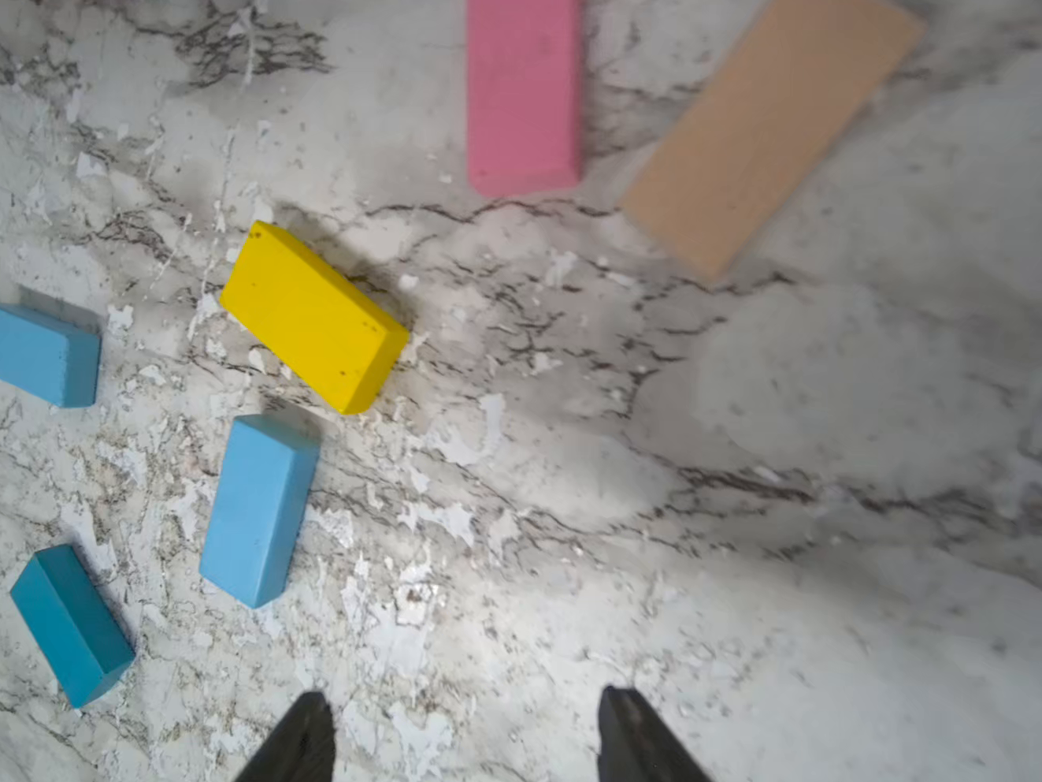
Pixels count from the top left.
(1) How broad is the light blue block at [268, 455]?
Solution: 31 millimetres
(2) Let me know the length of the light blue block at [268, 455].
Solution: 61 millimetres
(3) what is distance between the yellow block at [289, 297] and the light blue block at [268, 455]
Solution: 49 millimetres
